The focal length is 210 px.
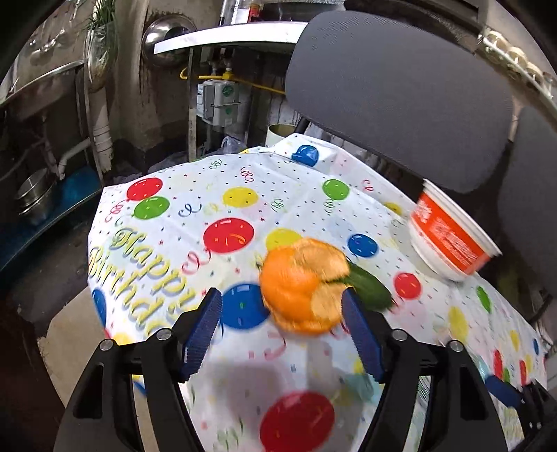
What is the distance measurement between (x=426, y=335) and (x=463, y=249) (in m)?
0.099

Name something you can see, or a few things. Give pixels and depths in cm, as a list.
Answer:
- orange peel (303, 285): 11.9 cm

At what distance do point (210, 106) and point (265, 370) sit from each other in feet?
2.921

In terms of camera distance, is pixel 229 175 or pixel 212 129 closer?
pixel 229 175

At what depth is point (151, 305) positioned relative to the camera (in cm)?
13.4

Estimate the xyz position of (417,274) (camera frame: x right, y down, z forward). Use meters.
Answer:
(0.158, 0.043, 0.209)

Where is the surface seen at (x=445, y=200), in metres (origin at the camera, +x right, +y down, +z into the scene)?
(0.173, -0.039, 0.174)

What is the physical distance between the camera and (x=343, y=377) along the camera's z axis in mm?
121

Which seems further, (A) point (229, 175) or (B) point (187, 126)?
(B) point (187, 126)

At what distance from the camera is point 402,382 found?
0.048 meters

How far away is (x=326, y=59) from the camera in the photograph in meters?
0.268

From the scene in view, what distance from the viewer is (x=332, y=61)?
10.41 inches

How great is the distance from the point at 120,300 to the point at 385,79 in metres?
0.426

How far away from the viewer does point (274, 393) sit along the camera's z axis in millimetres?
109

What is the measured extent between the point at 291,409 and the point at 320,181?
1.009 ft

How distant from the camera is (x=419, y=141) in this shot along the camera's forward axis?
0.248 meters

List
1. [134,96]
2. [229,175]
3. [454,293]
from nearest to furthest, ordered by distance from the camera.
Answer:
1. [454,293]
2. [229,175]
3. [134,96]

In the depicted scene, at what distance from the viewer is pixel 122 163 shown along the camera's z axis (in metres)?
0.997
